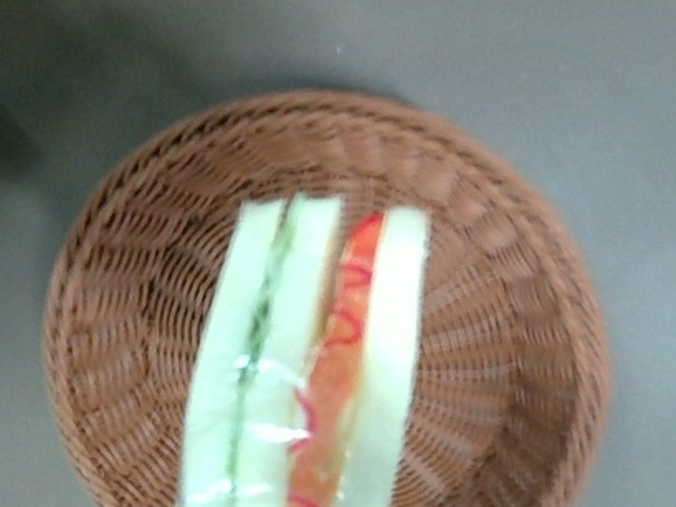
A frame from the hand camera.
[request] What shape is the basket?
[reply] Round, like a bowl
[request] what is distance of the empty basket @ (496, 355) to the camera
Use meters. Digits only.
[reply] 0.350
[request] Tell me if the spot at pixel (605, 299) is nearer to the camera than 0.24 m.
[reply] No
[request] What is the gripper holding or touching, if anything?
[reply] The gripper isn't visible, so I can't tell whether it is holding or touching anything.
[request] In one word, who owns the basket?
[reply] Unknown
